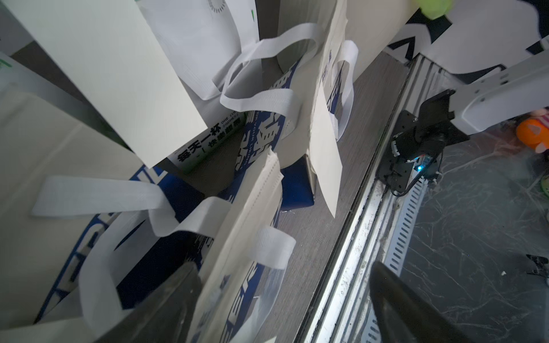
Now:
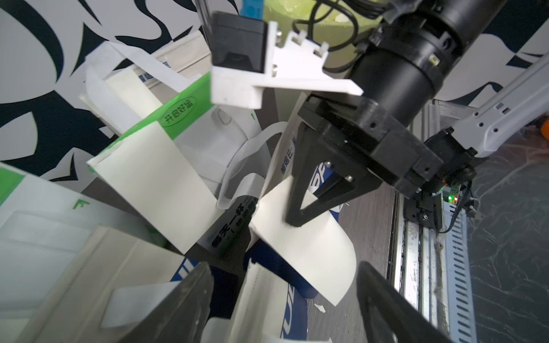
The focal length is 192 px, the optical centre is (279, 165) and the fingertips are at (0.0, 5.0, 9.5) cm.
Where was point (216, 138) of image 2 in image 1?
[202, 27]
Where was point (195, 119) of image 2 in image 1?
out of view
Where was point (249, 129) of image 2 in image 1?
[245, 32]
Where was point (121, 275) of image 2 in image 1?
[56, 161]
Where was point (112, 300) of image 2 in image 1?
[45, 187]
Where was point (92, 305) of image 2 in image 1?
[15, 188]
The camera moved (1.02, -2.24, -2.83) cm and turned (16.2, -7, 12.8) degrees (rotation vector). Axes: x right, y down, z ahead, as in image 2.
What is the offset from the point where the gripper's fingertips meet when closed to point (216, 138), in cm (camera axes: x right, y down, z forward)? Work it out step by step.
Match in image 1: (202, 27)
Lens distortion: small, but non-square pixels can throw off triangulation
Depth ≈ 27.1 cm
Right of the camera ≈ -8.9 cm
Down from the camera ≈ -3.5 cm
From the fingertips = (right, down, depth) − fingertips = (-8.9, -3.5, 27.1) − (0.0, 5.0, 9.5) = (-8.9, -8.5, 17.6) cm
Between the fingers? no
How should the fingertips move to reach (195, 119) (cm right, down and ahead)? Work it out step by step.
Match in image 1: out of view, so can't triangulate
Depth ≈ 24.7 cm
Right of the camera ≈ -10.9 cm
Down from the camera ≈ -5.6 cm
From the fingertips = (right, down, depth) − fingertips = (-10.9, -5.6, 24.7) − (0.0, 5.0, 9.5) = (-10.9, -10.6, 15.2) cm
Between the fingers? no
